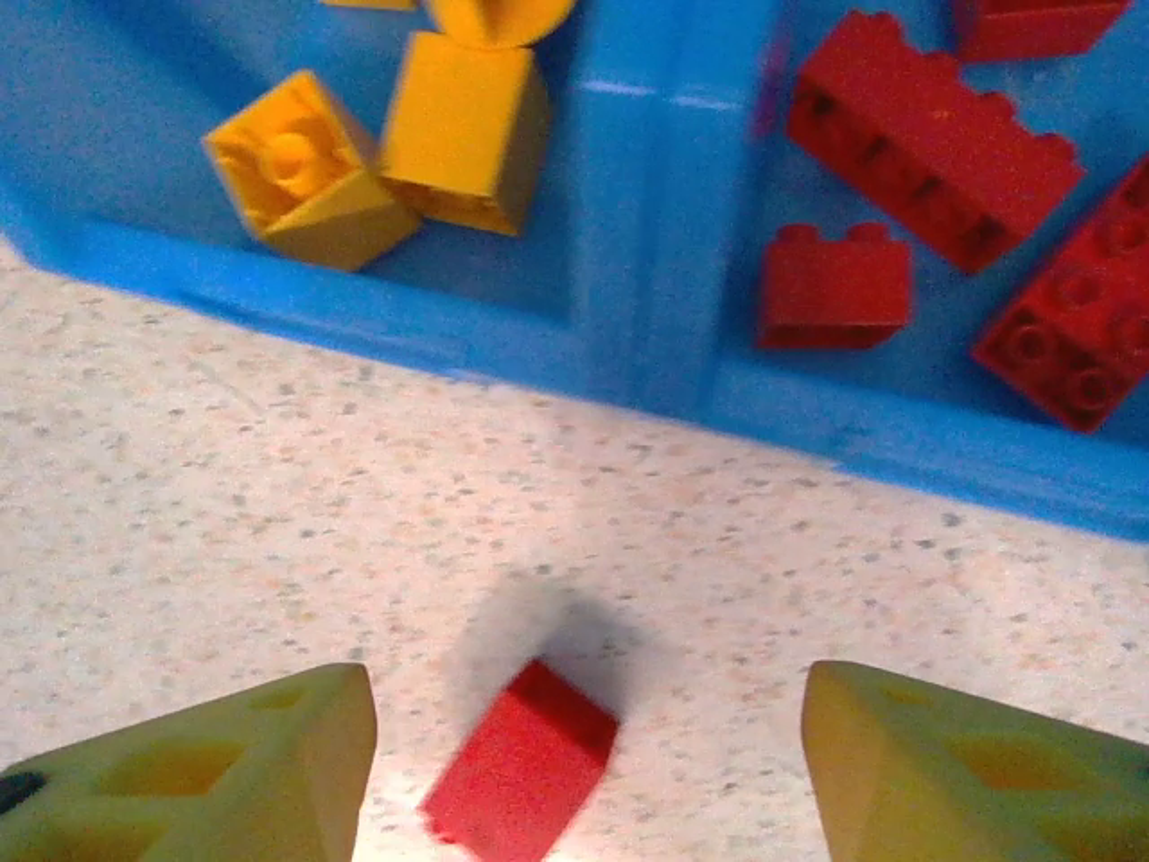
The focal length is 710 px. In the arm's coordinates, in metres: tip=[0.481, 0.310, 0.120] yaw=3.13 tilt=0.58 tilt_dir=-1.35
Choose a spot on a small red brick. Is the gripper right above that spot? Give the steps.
Small red brick: pixel (525, 774)
Going straight down, the gripper lands at: (642, 600)
Offset right in the image ~ -0.027 m
Offset up in the image ~ -0.037 m
Image right, in the arm's axes = (cos(yaw), sin(yaw)) = (cos(3.13), sin(3.13)) = (-1.000, 0.012)
Image up, in the arm's axes = (-sin(yaw), cos(yaw)) = (-0.012, -1.000)
Move = offset right * image right + offset up * image up = -0.027 * (-1.000, 0.012) + (-0.037) * (-0.012, -1.000) = (0.027, 0.037) m
Goal = tip + move = (0.481, 0.310) + (0.027, 0.037) = (0.508, 0.347) m
Distance to move = sqrt(0.027**2 + 0.037**2) = 0.046 m
Lined up (within 0.02 m)? 0.046 >= 0.02, so no
